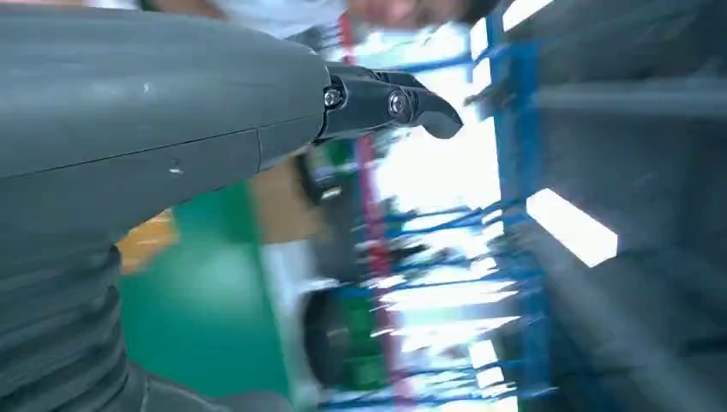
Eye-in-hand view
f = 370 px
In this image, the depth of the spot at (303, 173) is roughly 89 centimetres.
